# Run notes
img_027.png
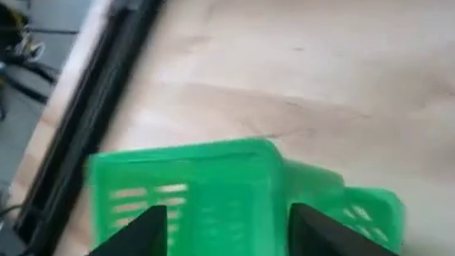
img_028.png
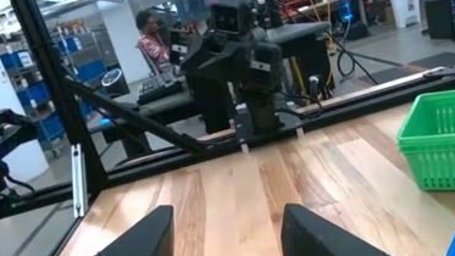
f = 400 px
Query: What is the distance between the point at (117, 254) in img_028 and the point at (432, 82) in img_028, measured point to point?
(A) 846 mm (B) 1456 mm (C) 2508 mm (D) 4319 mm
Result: (A)
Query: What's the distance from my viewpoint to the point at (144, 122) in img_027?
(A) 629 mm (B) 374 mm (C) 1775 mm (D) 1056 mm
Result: (B)
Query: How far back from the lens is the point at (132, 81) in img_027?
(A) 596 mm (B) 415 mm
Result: (B)
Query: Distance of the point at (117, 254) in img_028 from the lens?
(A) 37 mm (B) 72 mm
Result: (B)
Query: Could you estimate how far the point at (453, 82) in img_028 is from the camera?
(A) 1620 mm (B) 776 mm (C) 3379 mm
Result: (B)
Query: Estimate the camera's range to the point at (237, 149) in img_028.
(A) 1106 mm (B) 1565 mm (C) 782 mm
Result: (C)
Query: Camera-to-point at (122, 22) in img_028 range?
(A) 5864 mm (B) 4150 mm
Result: (B)
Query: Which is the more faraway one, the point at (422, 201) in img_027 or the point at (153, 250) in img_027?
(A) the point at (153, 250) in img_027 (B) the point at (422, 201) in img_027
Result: (B)
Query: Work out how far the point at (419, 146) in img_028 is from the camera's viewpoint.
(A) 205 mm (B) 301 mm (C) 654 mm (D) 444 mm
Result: (D)
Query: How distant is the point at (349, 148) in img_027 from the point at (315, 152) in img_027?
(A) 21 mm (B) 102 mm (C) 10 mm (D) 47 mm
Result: (A)
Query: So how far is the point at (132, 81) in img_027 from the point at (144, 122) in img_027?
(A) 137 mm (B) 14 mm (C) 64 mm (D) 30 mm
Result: (C)
